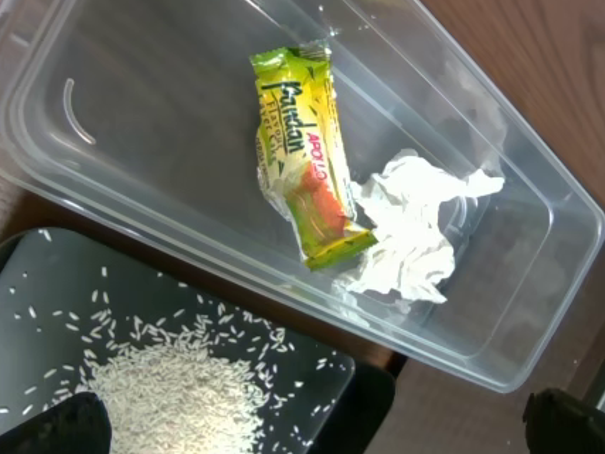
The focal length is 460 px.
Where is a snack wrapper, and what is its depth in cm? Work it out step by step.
Location: (302, 161)
Edge pixels: (278, 50), (330, 264)
Size in pixels = √((330 - 278)² + (264 - 50)²) = 220 px
True size ≈ 12.6 cm
Depth = focal length × true size / size in pixels = 460 × 12.6 / 220 = 26.3 cm
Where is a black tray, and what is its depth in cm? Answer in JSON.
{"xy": [41, 273], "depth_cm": 23.7}
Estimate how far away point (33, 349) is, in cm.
24.4
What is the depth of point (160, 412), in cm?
29.2
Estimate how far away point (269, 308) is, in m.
0.312
